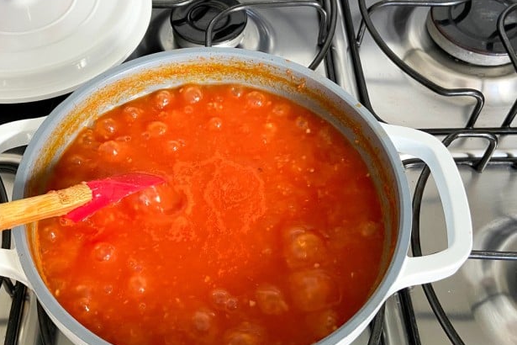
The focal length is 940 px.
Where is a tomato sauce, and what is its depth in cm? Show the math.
Position in the image: (216, 229)
Edge pixels: (39, 241), (380, 216)
Span in the image = √((380 − 39)² + (241 − 216)²) = 342 px
True span ≈ 23.9 cm
Distance from the camera = focal length × true span ÷ span in the image = 940 × 23.9 ÷ 342 = 65.7 cm
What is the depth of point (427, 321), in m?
0.695
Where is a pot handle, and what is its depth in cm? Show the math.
Position in the image: (450, 208)
Edge pixels: (428, 134), (443, 277)
Span in the image = √((443 − 428)² + (277 − 134)²) = 144 px
True span ≈ 9.3 cm
Distance from the camera = focal length × true span ÷ span in the image = 940 × 9.3 ÷ 144 = 60.7 cm
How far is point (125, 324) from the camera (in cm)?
62.6
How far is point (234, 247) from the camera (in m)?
0.653
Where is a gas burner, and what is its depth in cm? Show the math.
Position in the image: (201, 18)
Edge pixels: (171, 24), (246, 18)
Span in the image = √((246 − 171)² + (24 − 18)²) = 75 px
True span ≈ 6.7 cm
Distance from the camera = focal length × true span ÷ span in the image = 940 × 6.7 ÷ 75 = 84.0 cm
